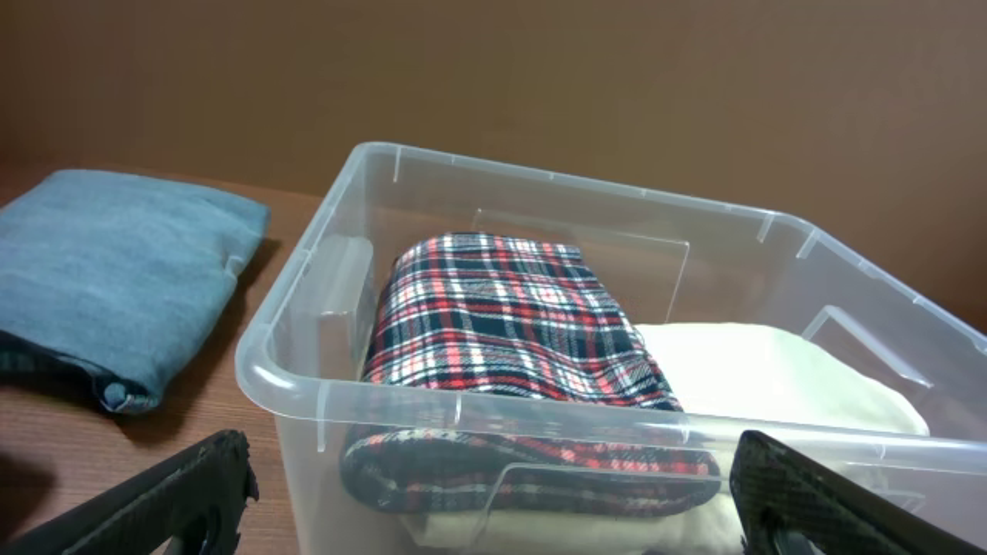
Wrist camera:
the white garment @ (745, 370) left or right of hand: right
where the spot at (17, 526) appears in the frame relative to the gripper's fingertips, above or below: below
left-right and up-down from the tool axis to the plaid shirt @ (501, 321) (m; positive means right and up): [0.003, -0.077]
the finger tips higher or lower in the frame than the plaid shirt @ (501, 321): lower
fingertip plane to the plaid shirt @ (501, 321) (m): 0.178
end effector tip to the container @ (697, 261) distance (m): 0.391
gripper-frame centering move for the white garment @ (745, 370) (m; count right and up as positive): [0.175, -0.140]
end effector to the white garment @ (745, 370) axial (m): 0.216
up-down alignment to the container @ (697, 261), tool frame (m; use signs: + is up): -0.108
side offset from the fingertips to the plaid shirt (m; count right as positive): 0.003
